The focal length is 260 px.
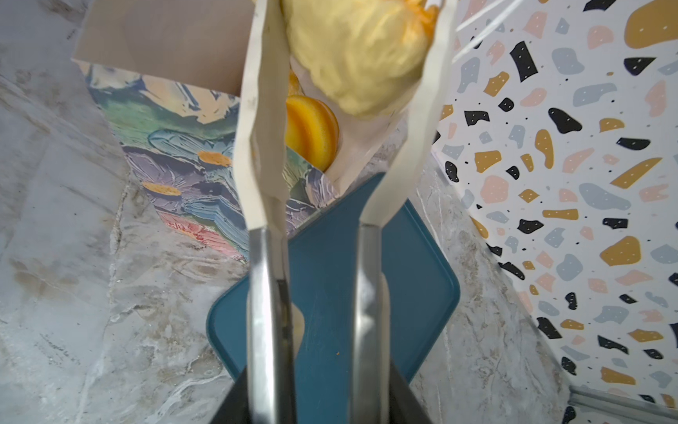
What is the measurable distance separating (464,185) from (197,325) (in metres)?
0.564

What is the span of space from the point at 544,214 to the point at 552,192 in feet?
0.151

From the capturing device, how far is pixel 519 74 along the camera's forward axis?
0.440 metres

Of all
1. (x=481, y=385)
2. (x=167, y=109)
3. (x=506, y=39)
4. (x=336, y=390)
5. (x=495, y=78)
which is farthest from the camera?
(x=481, y=385)

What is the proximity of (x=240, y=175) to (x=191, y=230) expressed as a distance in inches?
10.76

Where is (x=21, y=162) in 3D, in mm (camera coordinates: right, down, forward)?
(-339, -49, 255)

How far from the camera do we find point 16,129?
259 millimetres

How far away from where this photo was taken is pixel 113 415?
0.818 feet

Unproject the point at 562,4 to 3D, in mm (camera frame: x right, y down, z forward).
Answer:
(299, -261, 374)

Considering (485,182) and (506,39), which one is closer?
(506,39)

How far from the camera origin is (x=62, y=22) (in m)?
0.301

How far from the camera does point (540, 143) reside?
46.8 centimetres

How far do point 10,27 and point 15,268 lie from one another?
26.1cm

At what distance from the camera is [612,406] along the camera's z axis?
1.873 feet

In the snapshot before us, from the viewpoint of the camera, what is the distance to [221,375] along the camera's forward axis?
0.993ft

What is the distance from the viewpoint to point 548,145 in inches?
18.26

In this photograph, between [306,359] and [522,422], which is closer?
[306,359]

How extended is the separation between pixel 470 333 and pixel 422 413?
532 mm

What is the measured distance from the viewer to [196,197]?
20.0 centimetres

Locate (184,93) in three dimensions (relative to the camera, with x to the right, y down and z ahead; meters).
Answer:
(-0.062, -0.044, 0.100)

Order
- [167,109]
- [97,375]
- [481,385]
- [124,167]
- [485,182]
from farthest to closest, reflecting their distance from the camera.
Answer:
[485,182]
[481,385]
[124,167]
[97,375]
[167,109]

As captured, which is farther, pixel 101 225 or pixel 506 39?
pixel 506 39

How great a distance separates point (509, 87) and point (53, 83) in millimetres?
643
